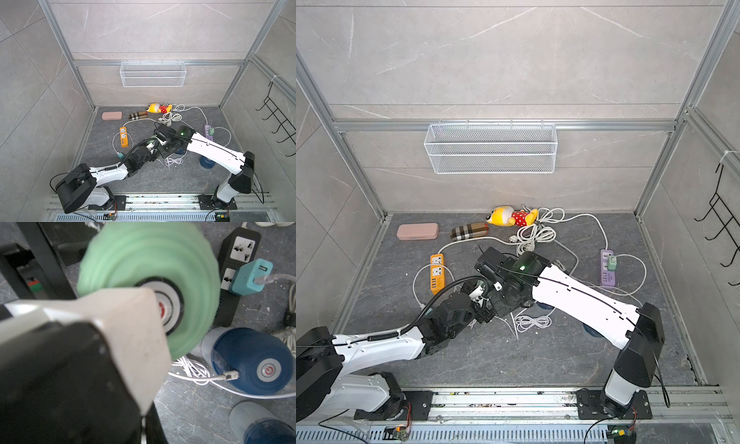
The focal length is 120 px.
Query: What is the distance between the spot at pixel (254, 310) and the black strip @ (230, 247), measured point to point?
Result: 5.2 inches
Query: Can you tell how far the black strip @ (230, 247) is from the camera?
Result: 8.7 inches
Query: I need to know: is the blue grinder @ (250, 360) nearer the camera than the spot at pixel (180, 353) is? Yes or no?
Result: no
Query: Depth estimate for the spot at pixel (270, 372), please.
Result: 6.4 inches
Query: From the camera, how far is the spot at pixel (254, 310)?
Result: 10.4 inches
